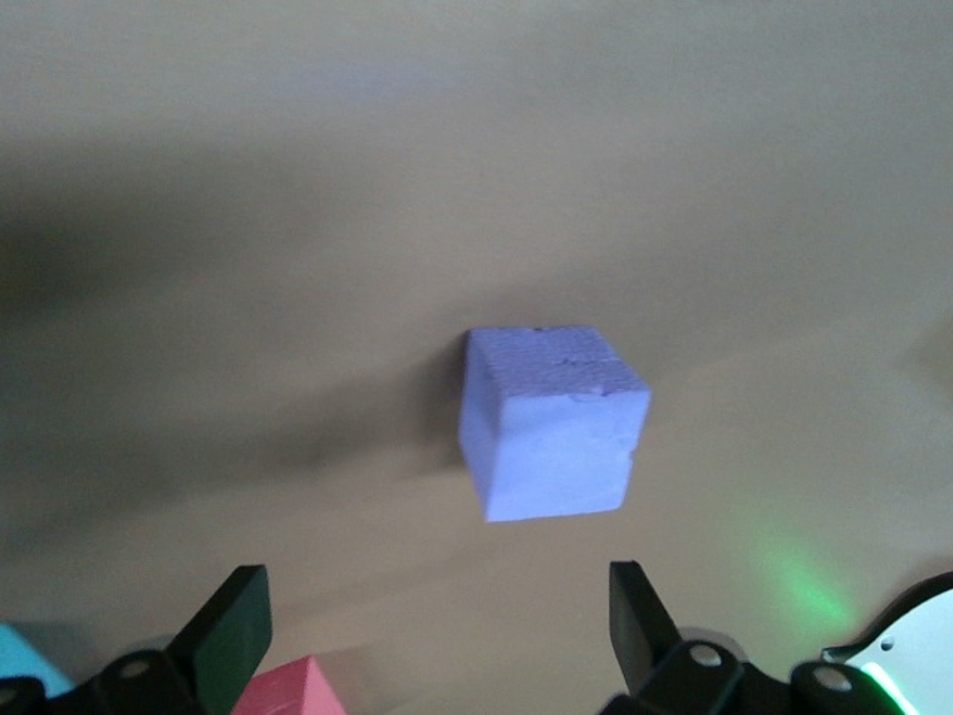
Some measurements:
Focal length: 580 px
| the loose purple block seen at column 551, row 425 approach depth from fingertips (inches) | 2.1 |
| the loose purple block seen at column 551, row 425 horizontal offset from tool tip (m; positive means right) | 0.038 |
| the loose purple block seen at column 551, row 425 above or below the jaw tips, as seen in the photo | above |
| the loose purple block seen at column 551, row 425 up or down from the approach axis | up |
